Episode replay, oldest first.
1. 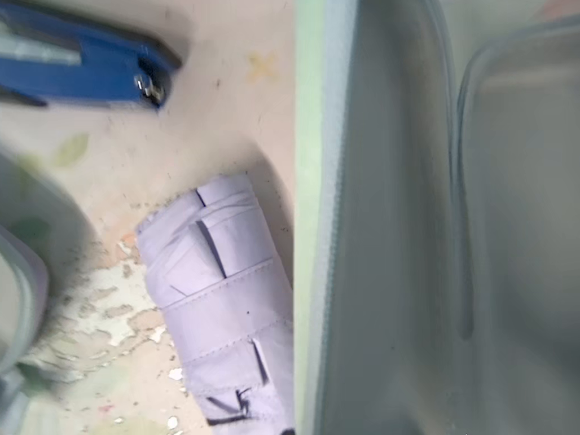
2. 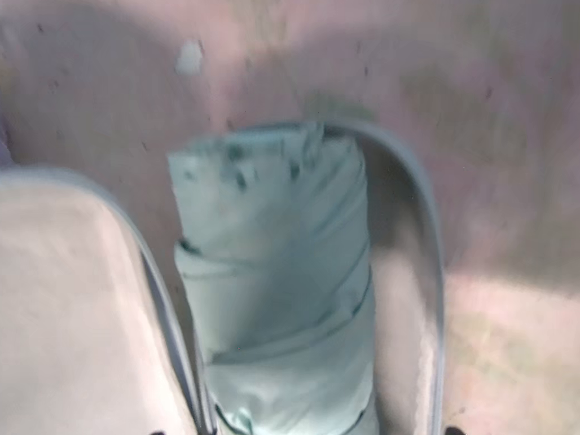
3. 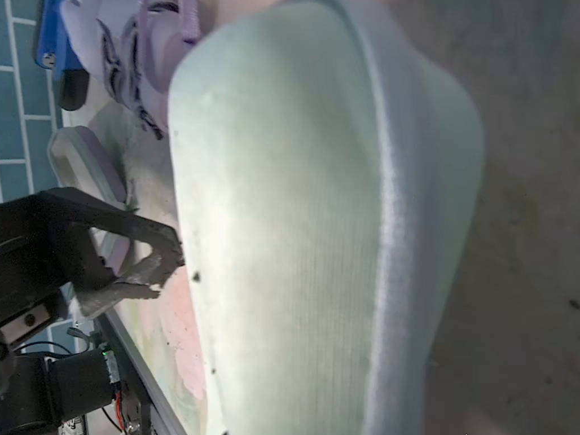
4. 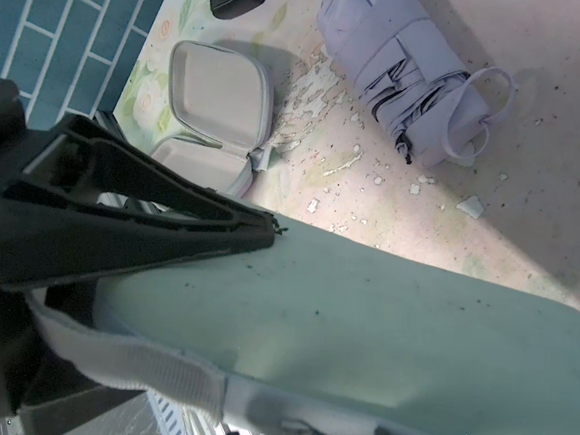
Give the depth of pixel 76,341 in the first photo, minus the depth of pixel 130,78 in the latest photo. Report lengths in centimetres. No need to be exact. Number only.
-36

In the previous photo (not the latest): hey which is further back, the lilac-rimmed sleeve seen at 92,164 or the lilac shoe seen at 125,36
lilac-rimmed sleeve

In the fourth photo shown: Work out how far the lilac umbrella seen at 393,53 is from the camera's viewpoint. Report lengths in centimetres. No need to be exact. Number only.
26

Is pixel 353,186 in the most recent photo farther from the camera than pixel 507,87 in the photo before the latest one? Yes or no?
Yes

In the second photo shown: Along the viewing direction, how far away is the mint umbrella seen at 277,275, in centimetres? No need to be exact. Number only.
10

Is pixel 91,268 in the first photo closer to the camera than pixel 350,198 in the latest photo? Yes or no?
Yes

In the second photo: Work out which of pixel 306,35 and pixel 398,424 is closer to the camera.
pixel 306,35

